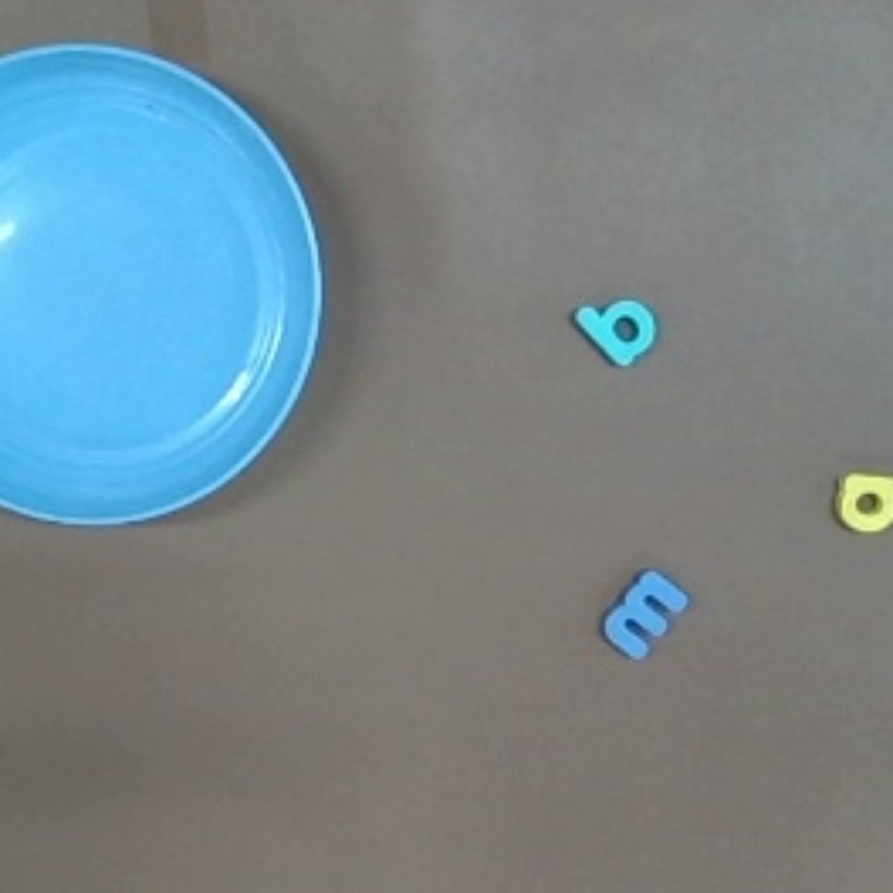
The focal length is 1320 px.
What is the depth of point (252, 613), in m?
0.592
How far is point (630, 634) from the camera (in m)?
0.585
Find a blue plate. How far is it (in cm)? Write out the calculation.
Pixel: (89, 285)
Opposite edges: (86, 49), (86, 522)
Size in pixels = 522 − 49 = 473 px
Real size ≈ 19.7 cm
Depth = focal length × real size ÷ size in pixels = 1320 × 19.7 ÷ 473 = 55.0 cm
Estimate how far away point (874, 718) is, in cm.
59.4
